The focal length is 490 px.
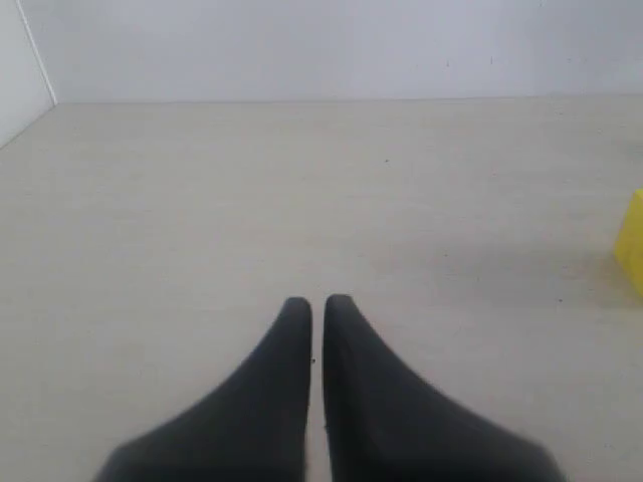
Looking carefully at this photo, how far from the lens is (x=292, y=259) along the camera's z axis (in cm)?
39.9

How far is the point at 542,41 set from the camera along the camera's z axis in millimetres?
601

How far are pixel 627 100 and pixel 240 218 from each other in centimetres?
51.3

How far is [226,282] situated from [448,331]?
16.7 centimetres

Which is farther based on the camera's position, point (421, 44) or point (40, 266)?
point (421, 44)

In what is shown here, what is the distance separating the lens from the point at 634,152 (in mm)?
519

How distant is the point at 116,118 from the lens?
0.642m

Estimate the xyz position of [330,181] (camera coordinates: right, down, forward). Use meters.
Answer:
(0.011, -0.038, 0.497)

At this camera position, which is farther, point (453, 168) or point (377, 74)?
point (377, 74)

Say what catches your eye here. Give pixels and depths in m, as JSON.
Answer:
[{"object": "cube", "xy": [635, 244], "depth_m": 0.366}]

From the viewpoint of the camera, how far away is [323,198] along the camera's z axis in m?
0.470

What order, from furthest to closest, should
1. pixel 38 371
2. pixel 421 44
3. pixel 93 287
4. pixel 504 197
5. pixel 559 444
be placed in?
pixel 421 44
pixel 504 197
pixel 93 287
pixel 38 371
pixel 559 444

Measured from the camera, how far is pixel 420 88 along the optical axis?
0.649 metres

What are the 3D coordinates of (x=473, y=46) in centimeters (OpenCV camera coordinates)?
(18.9, -21.1, 61.1)

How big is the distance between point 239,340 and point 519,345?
0.601 ft

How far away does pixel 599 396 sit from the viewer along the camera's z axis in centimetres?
29.1

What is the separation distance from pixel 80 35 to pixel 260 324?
50.1cm

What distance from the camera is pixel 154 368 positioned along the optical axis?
1.044 feet
